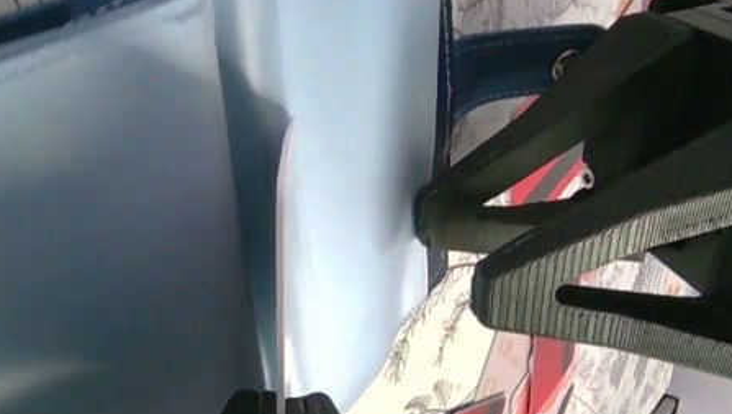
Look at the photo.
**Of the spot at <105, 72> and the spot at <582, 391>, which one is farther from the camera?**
spot at <582, 391>

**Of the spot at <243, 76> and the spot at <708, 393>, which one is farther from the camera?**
spot at <708, 393>

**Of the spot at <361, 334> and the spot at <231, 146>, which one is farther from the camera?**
spot at <361, 334>

